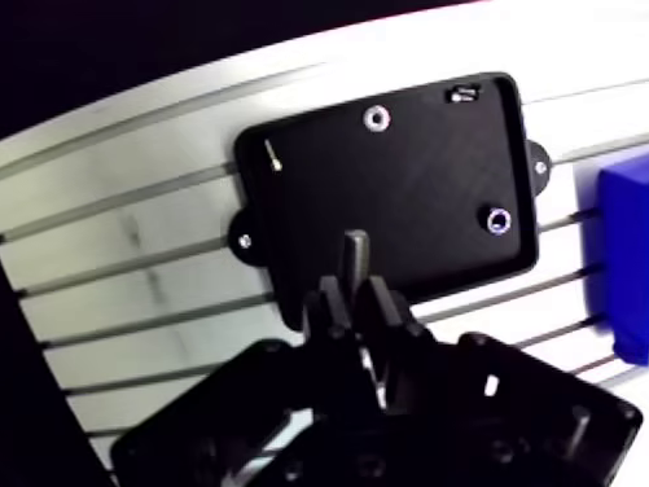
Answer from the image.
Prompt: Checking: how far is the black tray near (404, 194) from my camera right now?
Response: 0.34 metres

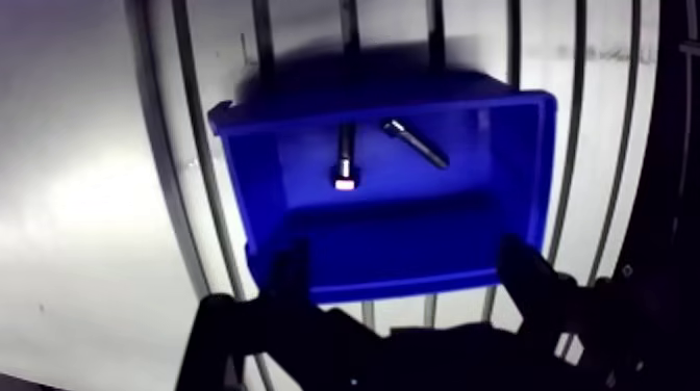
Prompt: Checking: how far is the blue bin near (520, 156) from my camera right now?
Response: 0.19 metres

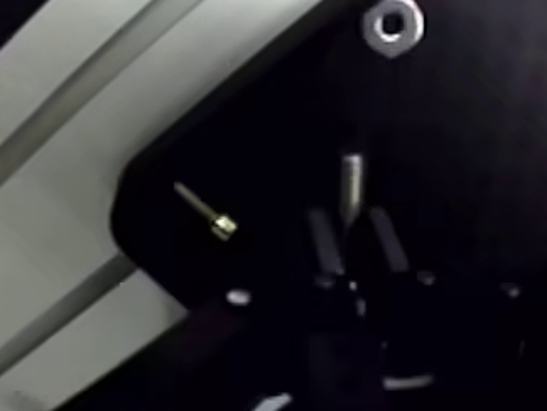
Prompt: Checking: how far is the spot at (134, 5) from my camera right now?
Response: 0.17 metres

